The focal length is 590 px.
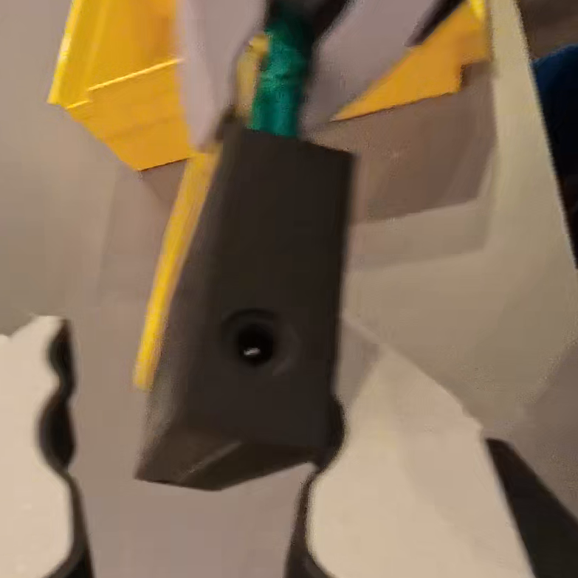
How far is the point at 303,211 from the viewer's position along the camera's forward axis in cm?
10.1

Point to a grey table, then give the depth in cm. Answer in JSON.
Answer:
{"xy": [21, 232], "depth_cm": 55.3}

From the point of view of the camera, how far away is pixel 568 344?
0.35 meters

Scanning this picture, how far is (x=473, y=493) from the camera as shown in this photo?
0.272ft

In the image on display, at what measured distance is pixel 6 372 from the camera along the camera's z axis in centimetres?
9.7

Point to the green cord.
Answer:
(282,71)

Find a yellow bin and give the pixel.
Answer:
[136, 55]

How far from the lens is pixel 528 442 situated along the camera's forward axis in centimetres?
32.7

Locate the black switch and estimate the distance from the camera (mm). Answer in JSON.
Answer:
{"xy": [250, 331], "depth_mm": 93}
